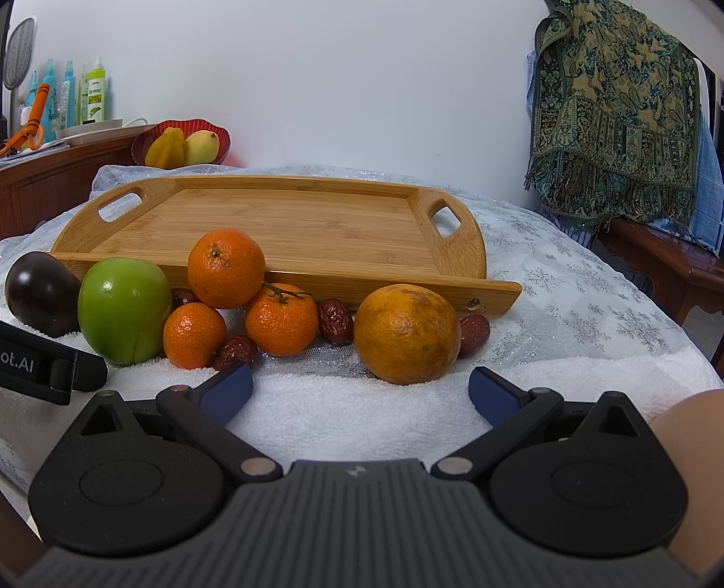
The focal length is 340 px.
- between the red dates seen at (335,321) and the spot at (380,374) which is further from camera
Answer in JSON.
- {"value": "red dates seen at (335,321)"}
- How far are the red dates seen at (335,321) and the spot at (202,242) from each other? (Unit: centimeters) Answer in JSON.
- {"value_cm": 8.3}
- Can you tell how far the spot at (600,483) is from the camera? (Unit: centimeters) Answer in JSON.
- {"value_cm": 4.2}
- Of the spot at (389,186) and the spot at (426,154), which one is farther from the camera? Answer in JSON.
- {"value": "spot at (426,154)"}
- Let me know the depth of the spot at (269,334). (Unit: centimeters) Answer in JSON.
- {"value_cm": 16.5}
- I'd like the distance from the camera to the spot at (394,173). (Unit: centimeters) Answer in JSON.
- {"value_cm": 76.3}
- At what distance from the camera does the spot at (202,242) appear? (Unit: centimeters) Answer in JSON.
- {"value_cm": 16.1}
